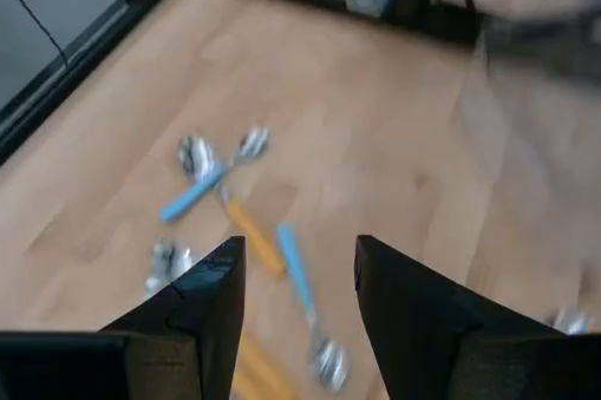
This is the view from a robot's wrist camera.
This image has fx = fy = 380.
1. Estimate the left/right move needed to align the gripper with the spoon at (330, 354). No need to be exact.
5 centimeters right.
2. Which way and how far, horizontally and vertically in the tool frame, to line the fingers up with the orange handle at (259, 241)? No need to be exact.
1 centimeter left; 13 centimeters down.
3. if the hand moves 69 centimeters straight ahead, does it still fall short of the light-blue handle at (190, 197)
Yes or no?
No.
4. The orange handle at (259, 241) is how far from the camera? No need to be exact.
40 centimeters.
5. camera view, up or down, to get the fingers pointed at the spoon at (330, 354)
Down.
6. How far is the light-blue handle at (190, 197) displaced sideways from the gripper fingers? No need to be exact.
9 centimeters left.
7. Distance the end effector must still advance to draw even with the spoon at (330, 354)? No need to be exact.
18 centimeters.
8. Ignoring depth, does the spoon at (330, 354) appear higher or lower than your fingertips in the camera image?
The spoon at (330, 354) is lower in the camera image.
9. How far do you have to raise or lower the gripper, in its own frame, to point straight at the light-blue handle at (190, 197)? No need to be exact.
10 centimeters down.
